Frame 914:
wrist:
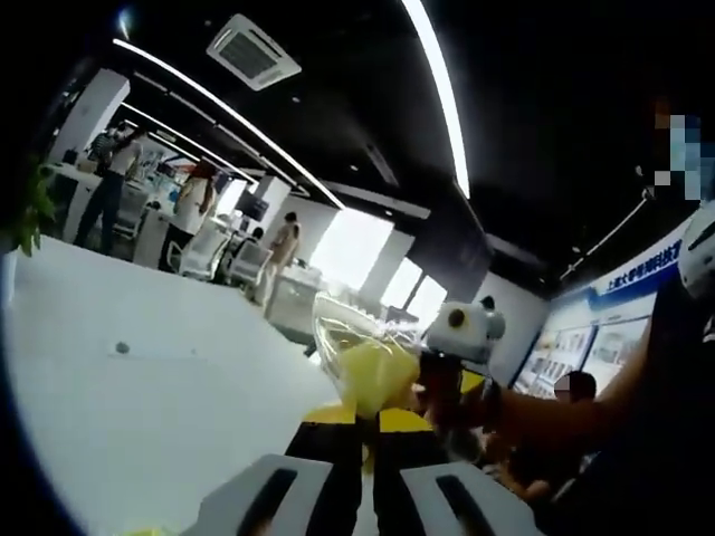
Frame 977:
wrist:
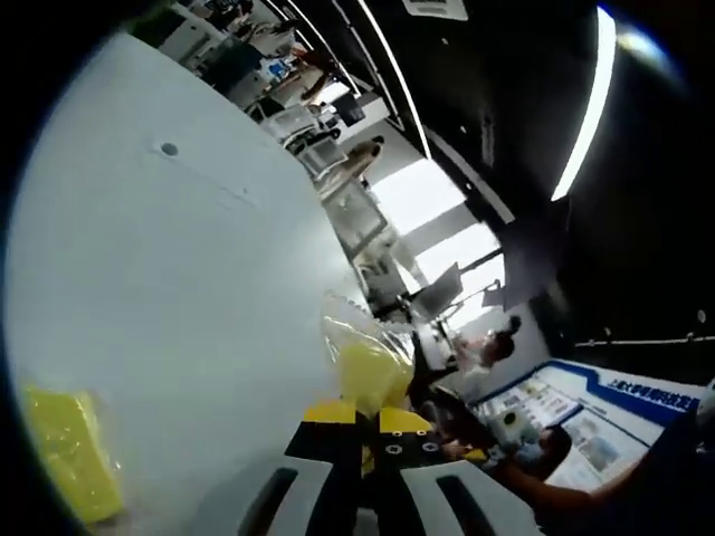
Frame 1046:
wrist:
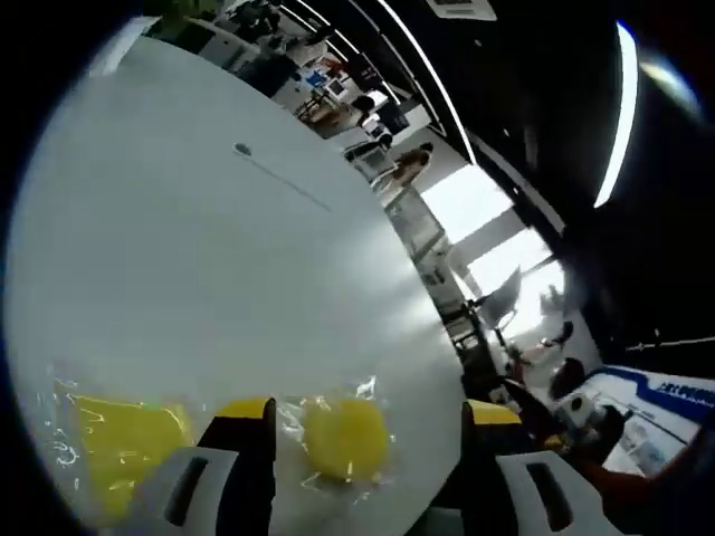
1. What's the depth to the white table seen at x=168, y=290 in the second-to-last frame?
About 0.19 m.
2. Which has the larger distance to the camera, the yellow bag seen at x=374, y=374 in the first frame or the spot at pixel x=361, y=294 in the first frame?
The spot at pixel x=361, y=294 in the first frame is deeper.
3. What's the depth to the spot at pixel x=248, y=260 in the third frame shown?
Close to 0.24 m.
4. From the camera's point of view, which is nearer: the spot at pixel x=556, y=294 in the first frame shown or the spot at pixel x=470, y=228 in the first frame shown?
The spot at pixel x=470, y=228 in the first frame shown.
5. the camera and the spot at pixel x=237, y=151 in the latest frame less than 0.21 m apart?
no
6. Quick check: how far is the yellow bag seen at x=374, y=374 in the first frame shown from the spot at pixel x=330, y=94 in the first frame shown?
~2.75 m
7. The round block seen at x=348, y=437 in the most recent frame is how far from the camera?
The camera is 0.17 m from the round block seen at x=348, y=437 in the most recent frame.
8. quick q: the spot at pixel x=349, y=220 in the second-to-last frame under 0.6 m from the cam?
no
